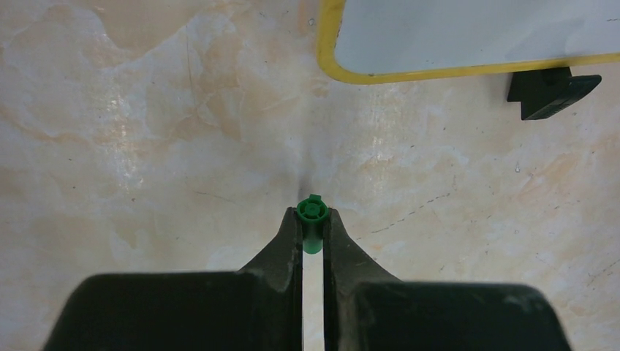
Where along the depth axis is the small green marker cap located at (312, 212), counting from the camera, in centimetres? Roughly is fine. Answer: 12 cm
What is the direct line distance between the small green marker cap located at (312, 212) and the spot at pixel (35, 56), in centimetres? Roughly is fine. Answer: 12 cm
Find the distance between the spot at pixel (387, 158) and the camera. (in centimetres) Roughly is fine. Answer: 16 cm
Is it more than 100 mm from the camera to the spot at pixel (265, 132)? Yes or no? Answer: Yes
